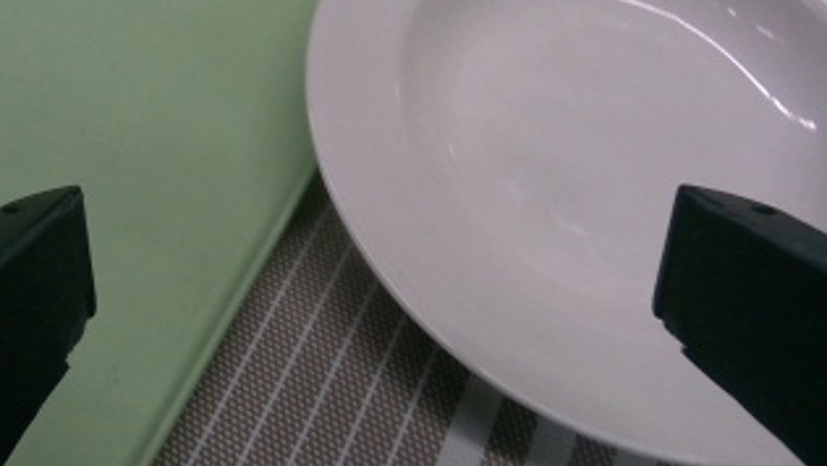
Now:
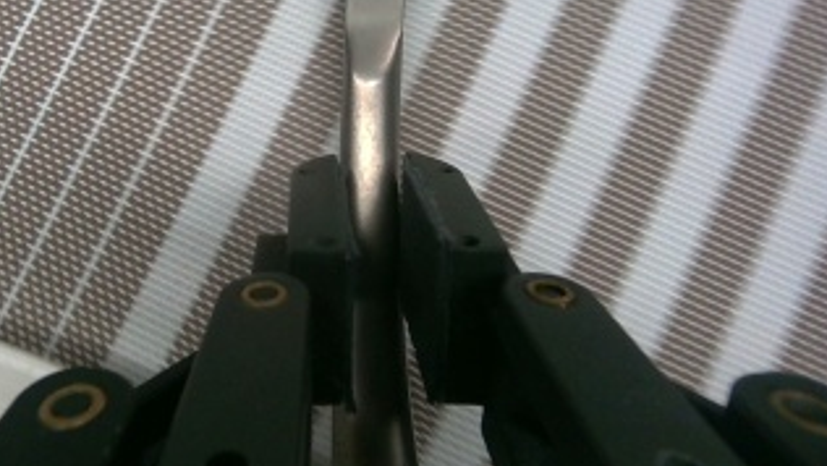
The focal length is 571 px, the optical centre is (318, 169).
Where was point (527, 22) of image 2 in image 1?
out of view
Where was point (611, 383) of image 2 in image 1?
on the gripper
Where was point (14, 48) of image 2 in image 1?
out of view
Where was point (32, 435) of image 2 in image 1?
on the gripper
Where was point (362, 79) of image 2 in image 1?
out of view
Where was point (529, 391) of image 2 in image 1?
on the gripper
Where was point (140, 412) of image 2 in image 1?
on the gripper
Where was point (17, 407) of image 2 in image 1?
on the gripper
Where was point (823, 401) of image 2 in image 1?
on the gripper
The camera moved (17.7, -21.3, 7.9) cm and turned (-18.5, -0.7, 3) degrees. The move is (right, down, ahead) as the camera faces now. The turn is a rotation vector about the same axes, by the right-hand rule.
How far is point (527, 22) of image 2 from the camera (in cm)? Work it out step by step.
Same point in image 1: out of view, so can't triangulate
Depth ≈ 12.4 cm
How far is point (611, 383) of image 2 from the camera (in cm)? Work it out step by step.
Same point in image 1: it moves with the camera, so can't triangulate
Depth ≈ 5.4 cm
